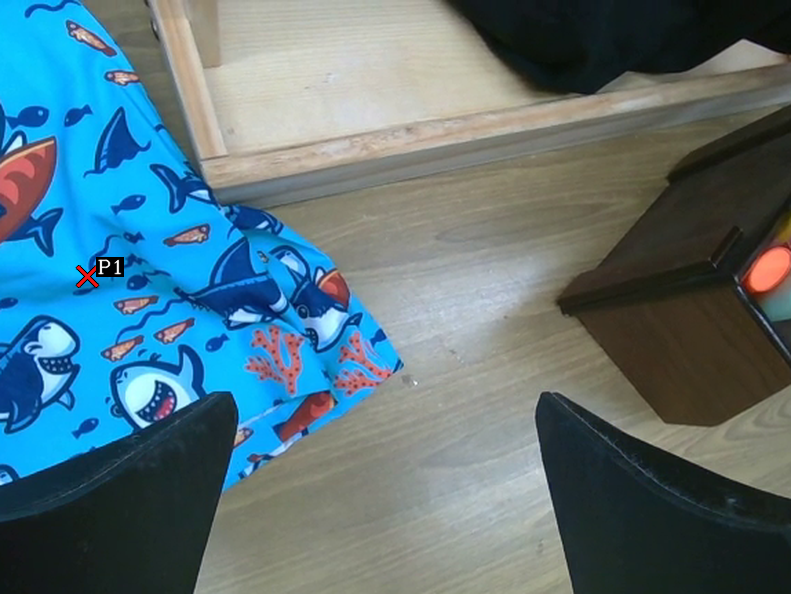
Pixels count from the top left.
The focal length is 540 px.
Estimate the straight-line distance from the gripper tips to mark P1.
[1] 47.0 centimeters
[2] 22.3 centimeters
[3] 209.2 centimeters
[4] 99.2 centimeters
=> 2
